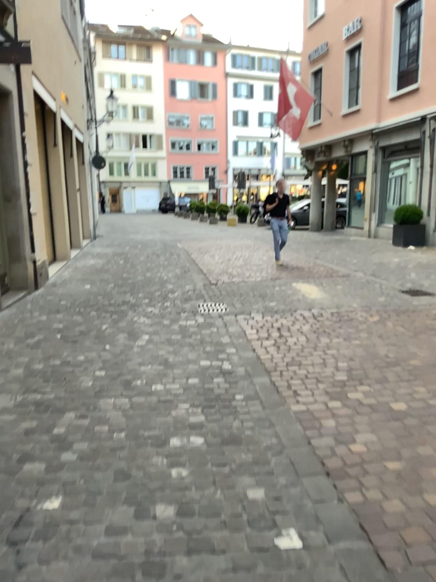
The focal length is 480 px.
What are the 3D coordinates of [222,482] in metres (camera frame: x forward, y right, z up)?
(2.30, 0.03, -0.94)

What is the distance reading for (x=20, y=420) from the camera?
2924 mm

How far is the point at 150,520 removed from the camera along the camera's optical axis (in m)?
1.99

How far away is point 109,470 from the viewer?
2.36m

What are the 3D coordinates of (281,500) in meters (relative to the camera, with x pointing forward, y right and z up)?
(2.16, 0.29, -0.97)

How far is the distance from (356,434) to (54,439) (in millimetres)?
1711

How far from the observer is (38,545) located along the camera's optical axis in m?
1.85

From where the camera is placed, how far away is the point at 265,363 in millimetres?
3938

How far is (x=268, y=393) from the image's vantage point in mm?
3375

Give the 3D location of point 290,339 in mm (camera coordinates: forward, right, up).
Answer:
(4422, 679, -499)

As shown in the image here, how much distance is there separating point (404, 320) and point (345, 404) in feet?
6.54

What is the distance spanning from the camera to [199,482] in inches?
90.4

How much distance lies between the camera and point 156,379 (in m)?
3.60

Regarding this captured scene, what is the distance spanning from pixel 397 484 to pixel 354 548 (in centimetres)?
50

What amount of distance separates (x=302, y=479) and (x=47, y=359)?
2.40m

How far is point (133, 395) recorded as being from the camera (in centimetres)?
332

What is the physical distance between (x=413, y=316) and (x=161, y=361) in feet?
8.72

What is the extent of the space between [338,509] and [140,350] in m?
2.40
